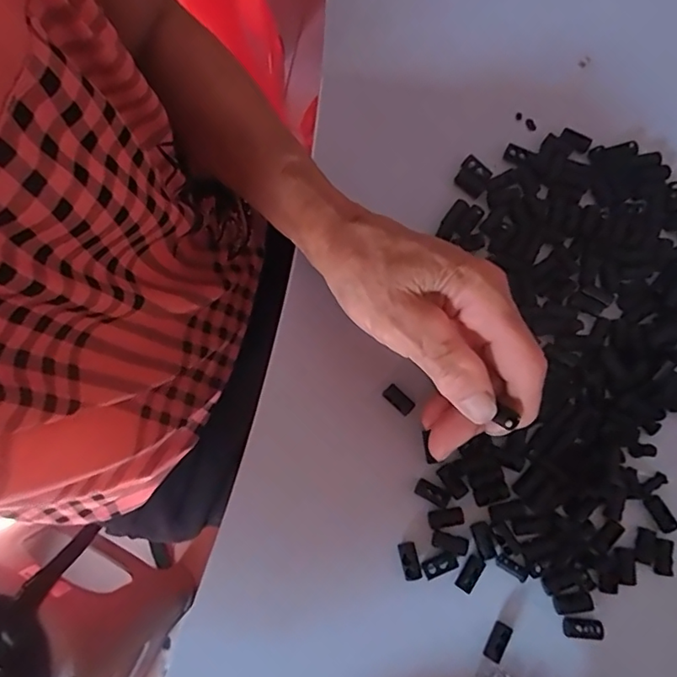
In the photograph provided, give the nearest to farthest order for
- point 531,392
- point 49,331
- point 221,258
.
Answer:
point 531,392 < point 49,331 < point 221,258

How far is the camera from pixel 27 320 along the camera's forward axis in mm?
246

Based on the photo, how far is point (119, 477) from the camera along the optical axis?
0.383m

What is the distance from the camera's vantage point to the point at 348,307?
248 millimetres

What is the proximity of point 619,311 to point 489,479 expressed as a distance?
0.120 metres

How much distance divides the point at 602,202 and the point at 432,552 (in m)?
0.224

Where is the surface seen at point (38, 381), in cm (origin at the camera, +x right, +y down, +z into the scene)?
(-14.5, 2.1, 26.0)

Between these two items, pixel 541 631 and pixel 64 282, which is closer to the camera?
pixel 64 282

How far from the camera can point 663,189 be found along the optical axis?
1.052 ft

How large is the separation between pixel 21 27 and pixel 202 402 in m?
0.266

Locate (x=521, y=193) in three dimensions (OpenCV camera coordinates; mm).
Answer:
(108, -86, 318)

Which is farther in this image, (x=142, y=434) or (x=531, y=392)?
(x=142, y=434)

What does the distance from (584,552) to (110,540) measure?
845 millimetres

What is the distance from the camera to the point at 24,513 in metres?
0.392

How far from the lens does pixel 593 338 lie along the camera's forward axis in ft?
0.988

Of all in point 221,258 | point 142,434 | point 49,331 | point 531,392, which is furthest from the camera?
point 221,258

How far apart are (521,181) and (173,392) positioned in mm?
273

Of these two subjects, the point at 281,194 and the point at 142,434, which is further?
the point at 142,434

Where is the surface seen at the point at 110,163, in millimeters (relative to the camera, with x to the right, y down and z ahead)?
(-106, -81, 250)

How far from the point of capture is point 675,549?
0.915 ft

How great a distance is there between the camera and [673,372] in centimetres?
29.2

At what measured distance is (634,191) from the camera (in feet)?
1.050

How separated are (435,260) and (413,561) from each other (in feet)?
0.513
